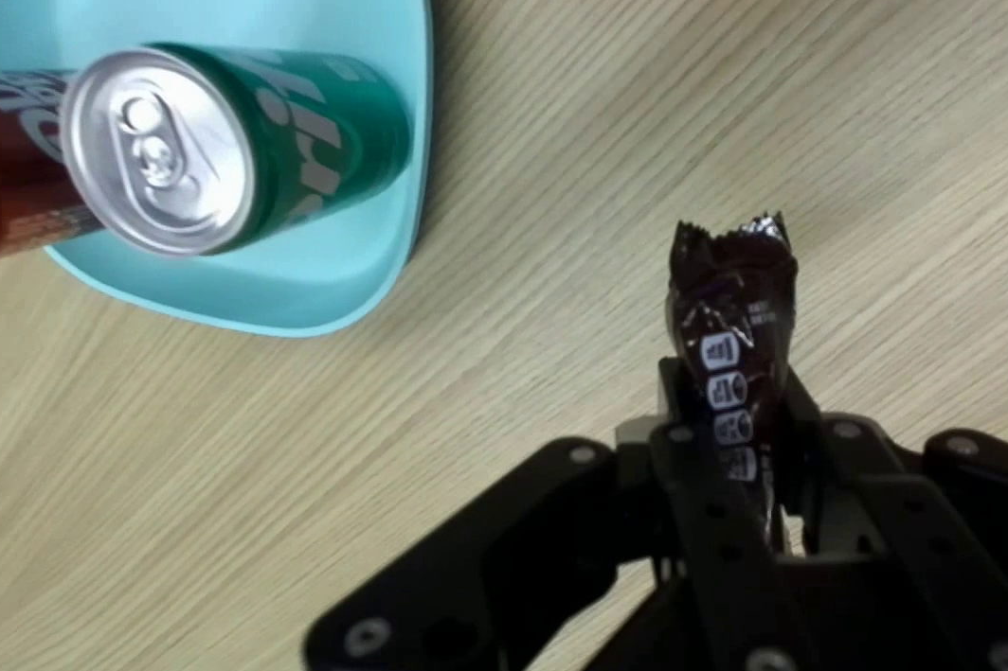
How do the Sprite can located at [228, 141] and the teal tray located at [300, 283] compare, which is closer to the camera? The Sprite can
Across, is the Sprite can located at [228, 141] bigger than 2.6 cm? Yes
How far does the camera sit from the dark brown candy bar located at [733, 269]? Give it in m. 0.144 m
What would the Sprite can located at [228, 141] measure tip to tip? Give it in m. 0.105 m
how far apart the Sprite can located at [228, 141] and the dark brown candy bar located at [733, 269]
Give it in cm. 13.4 cm
